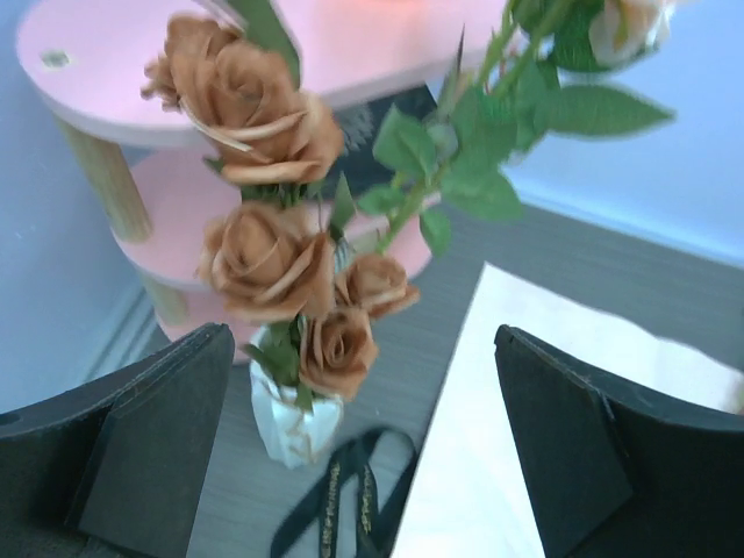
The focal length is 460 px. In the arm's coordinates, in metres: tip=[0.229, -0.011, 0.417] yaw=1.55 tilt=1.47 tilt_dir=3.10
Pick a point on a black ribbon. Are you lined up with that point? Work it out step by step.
Black ribbon: at (378, 523)
Going straight down, the gripper lands at: (313, 506)
Offset right in the image ≈ 0.069 m
Offset up in the image ≈ -0.016 m
Image right, in the arm's axes = (cos(yaw), sin(yaw)) = (cos(1.55), sin(1.55)) = (0.021, 1.000)
Image up, in the arm's axes = (-sin(yaw), cos(yaw)) = (-1.000, 0.021)
Move = offset right * image right + offset up * image up = 0.069 * (0.021, 1.000) + (-0.016) * (-1.000, 0.021) = (0.017, 0.069) m
New position = tip + move = (0.229, -0.011) + (0.017, 0.069) = (0.246, 0.058) m
Distance to move = sqrt(0.017^2 + 0.069^2) = 0.071 m
Lined up (within 0.02 m)? 0.071 >= 0.02, so no
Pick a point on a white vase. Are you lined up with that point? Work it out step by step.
White vase: at (295, 435)
Going straight down, the gripper lands at: (313, 506)
Offset right in the image ≈ -0.022 m
Offset up in the image ≈ 0.030 m
Image right, in the arm's axes = (cos(yaw), sin(yaw)) = (cos(1.55), sin(1.55)) = (0.021, 1.000)
Image up, in the arm's axes = (-sin(yaw), cos(yaw)) = (-1.000, 0.021)
Move = offset right * image right + offset up * image up = -0.022 * (0.021, 1.000) + 0.030 * (-1.000, 0.021) = (-0.030, -0.021) m
New position = tip + move = (0.229, -0.011) + (-0.030, -0.021) = (0.199, -0.032) m
Distance to move = sqrt((-0.030)^2 + (-0.021)^2) = 0.037 m
Lined up (within 0.02 m)? 0.037 >= 0.02, so no
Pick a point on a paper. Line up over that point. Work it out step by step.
Paper: at (469, 508)
Going straight down, the gripper lands at: (313, 506)
Offset right in the image ≈ 0.171 m
Offset up in the image ≈ 0.001 m
Image right, in the arm's axes = (cos(yaw), sin(yaw)) = (cos(1.55), sin(1.55)) = (0.021, 1.000)
Image up, in the arm's axes = (-sin(yaw), cos(yaw)) = (-1.000, 0.021)
Move = offset right * image right + offset up * image up = 0.171 * (0.021, 1.000) + 0.001 * (-1.000, 0.021) = (0.003, 0.171) m
New position = tip + move = (0.229, -0.011) + (0.003, 0.171) = (0.232, 0.160) m
Distance to move = sqrt(0.003^2 + 0.171^2) = 0.171 m
Lined up to begin with (within 0.02 m)? 0.171 >= 0.02, so no
